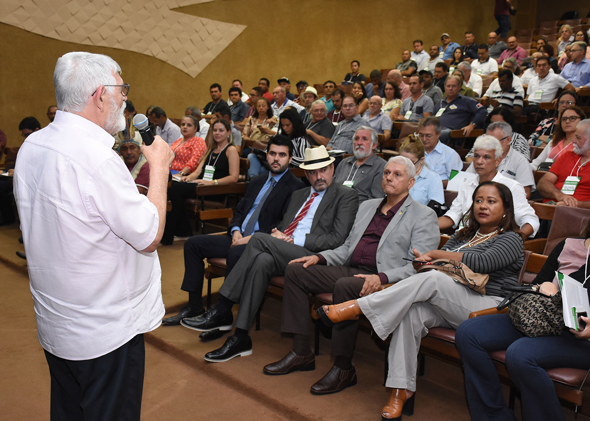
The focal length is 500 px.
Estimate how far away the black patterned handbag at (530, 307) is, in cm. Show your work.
Endpoints: (496, 308), (562, 308)
Physical size ≈ 24.5 cm
Size in the image = 562 - 496 = 66 px
Depth = focal length * physical size / size in the image = 500 * 24.5 / 66 = 185.6 cm
